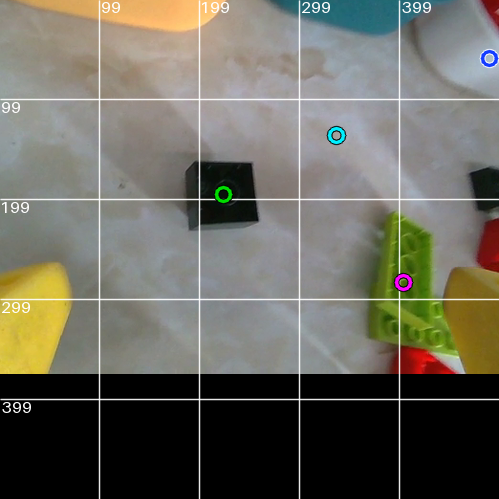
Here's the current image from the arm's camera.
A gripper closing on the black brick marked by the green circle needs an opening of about 3.5 cm.
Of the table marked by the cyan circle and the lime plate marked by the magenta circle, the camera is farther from the table.
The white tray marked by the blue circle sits 28.6 cm from the camera.
